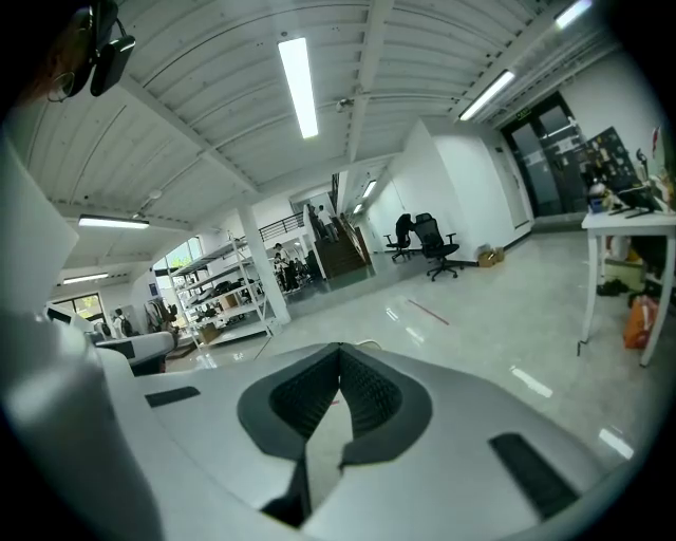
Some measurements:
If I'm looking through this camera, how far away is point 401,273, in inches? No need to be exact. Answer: 124 in.
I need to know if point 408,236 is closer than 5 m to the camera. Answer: Yep.
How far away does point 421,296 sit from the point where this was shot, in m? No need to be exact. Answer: 2.09 m.
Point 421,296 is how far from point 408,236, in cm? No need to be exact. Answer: 208 cm.
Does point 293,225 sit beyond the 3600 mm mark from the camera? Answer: Yep.
